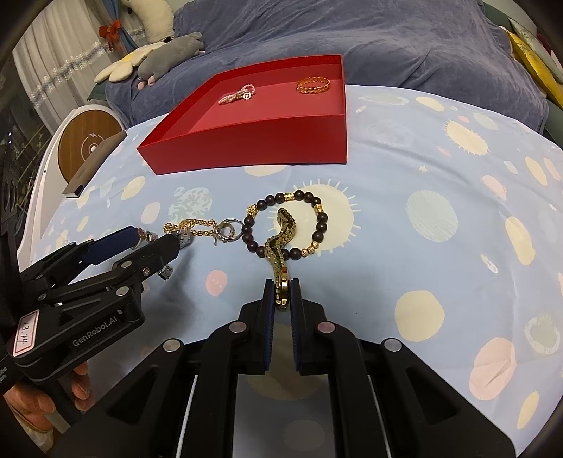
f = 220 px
Query: The point at (272, 134) nearer to the lens than the gold watch located at (281, 247)? True or false?
Result: false
Query: Between the red tray located at (245, 145) and the point at (435, 366), which is further from where the shot was taken? Answer in a sentence.
Result: Between the point at (435, 366) and the red tray located at (245, 145), the one lying at greater depth is the red tray located at (245, 145).
Query: The red tray located at (245, 145) to the gold watch located at (281, 247), how far? (in m) Answer in a sentence.
Result: The gold watch located at (281, 247) lies at a distance from the red tray located at (245, 145) of about 0.103 m.
Query: Which object lies further away from the lens, the point at (348, 334) or the point at (196, 250)? Answer in a sentence.
Result: Of the point at (348, 334) and the point at (196, 250), the more distant from the viewpoint is the point at (196, 250).
Query: Is the point at (151, 199) less than 0.1 m out from the lens? True or false?
Result: false
Query: What's the 3D distance the point at (151, 199) to the point at (398, 83)? (in m) Answer in a sentence.
Result: The Euclidean distance from the point at (151, 199) to the point at (398, 83) measures 0.768 m.
Query: How much more distant than the point at (357, 141) is the point at (398, 83)? (in m) Answer in a sentence.
Result: The extra depth of the point at (398, 83) over the point at (357, 141) is 0.329 m.
Query: What's the straight distance from the point at (348, 334) over to the point at (357, 141)? (in m) Answer in a sentence.
Result: As the crow flies, the point at (348, 334) to the point at (357, 141) is 0.185 m.
